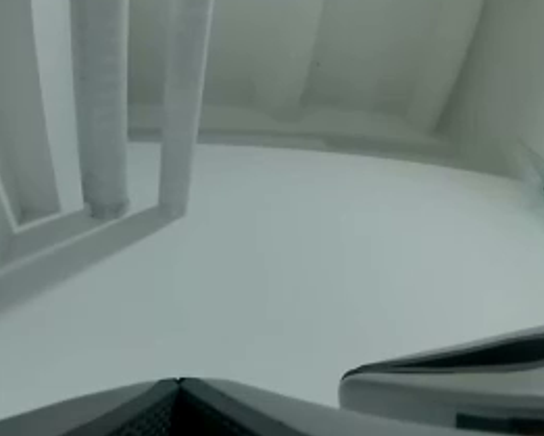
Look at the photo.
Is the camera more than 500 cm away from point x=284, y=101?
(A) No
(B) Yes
(A)
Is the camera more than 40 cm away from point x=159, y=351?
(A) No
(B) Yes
(B)
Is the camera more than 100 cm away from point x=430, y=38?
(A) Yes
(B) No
(A)
